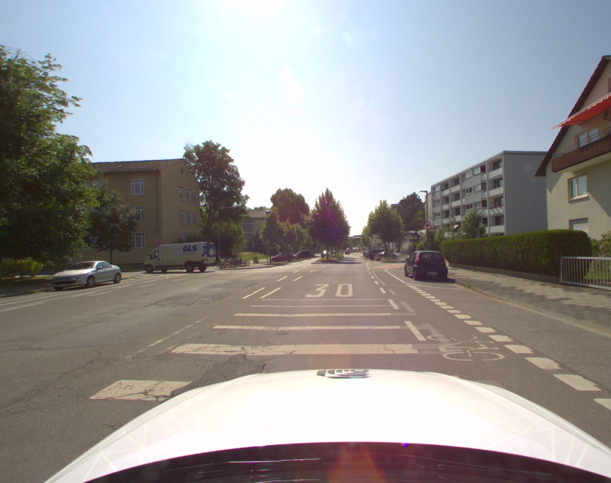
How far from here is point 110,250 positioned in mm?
37731

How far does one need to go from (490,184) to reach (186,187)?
46.2m

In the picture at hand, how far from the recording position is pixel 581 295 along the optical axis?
8.39 metres

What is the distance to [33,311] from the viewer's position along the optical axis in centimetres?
1024

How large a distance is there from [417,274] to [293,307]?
8.65 m

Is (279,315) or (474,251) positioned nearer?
(279,315)

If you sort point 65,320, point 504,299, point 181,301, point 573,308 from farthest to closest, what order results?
point 181,301 > point 504,299 > point 65,320 > point 573,308

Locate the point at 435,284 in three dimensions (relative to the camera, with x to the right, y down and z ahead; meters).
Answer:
(5.68, 1.82, 13.31)

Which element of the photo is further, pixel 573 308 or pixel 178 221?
pixel 178 221

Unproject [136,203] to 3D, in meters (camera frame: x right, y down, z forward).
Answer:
(-22.26, -4.88, 45.69)

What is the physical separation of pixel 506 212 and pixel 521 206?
93.4 inches

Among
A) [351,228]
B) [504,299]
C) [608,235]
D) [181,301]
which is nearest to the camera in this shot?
[504,299]

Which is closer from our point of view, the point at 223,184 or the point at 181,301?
the point at 181,301

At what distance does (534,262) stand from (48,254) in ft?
88.2

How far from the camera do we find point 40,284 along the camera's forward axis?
68.8 ft

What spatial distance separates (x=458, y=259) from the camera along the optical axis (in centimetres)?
2143

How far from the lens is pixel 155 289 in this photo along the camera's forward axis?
48.8 ft

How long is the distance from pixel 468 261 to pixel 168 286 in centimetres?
1731

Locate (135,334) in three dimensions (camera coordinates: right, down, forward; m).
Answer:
(-3.19, 1.75, 6.44)

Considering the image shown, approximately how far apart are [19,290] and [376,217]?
34.7 m

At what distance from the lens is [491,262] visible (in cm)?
1625

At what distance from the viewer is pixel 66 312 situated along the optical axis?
382 inches

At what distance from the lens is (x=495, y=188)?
144ft
